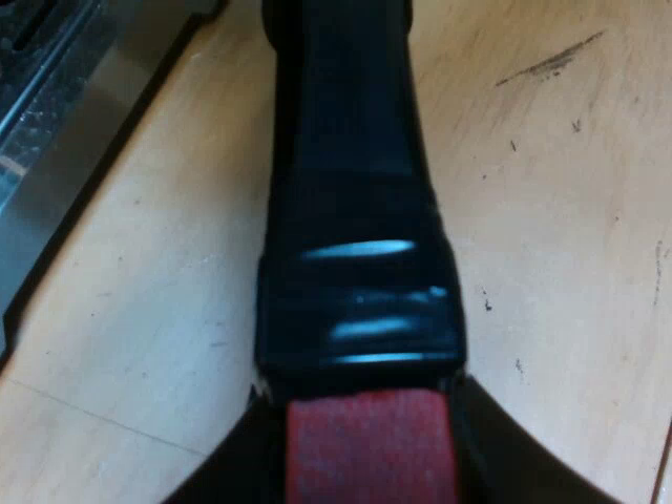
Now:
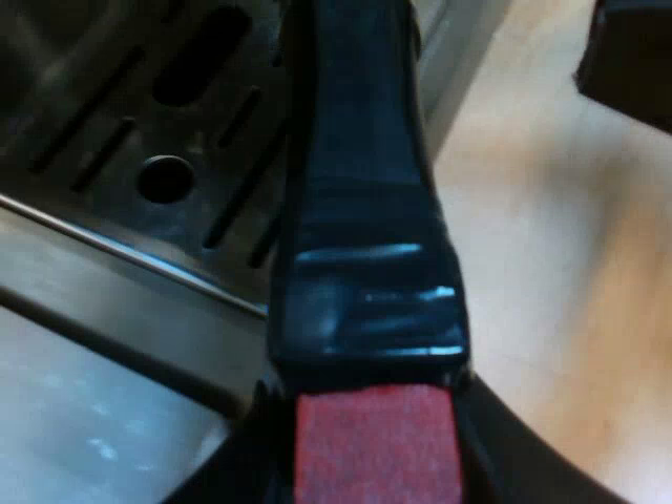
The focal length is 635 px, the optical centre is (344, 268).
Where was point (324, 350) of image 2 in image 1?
moved
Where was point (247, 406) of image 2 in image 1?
on the gripper
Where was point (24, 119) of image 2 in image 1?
out of view
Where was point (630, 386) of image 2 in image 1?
hidden
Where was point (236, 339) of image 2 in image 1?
out of view
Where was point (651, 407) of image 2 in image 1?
hidden
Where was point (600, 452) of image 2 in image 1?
out of view
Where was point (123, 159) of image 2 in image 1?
out of view
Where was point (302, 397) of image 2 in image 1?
on the gripper
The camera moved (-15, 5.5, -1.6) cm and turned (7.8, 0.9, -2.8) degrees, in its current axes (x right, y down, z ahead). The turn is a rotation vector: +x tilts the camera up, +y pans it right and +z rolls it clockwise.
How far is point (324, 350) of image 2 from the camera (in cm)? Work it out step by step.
Match in image 1: it moved, so can't triangulate
Estimated depth ≈ 7.5 cm
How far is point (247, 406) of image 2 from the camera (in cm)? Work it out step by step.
Match in image 1: it moves with the camera, so can't triangulate
Estimated depth ≈ 9.7 cm
